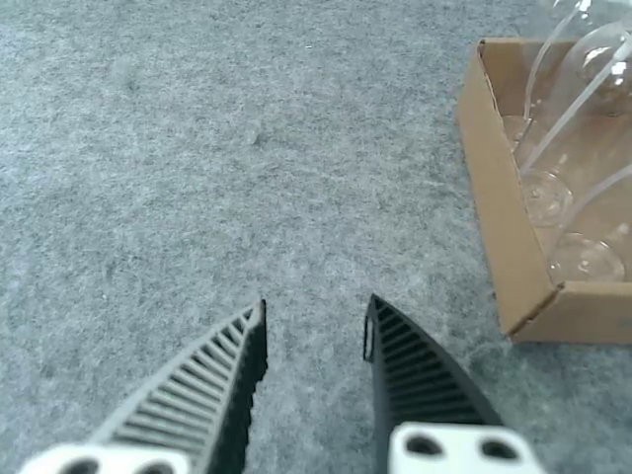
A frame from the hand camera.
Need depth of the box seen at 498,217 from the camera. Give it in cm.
About 21.2 centimeters.

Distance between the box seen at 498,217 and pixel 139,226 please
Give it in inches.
Best guess: 7.3 inches.

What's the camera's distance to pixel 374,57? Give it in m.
Estimated at 0.320 meters.

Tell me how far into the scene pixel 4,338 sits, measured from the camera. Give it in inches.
About 8.4 inches from the camera.

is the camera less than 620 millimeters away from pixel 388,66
Yes

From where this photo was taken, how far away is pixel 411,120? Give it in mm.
It's 285 millimeters away.

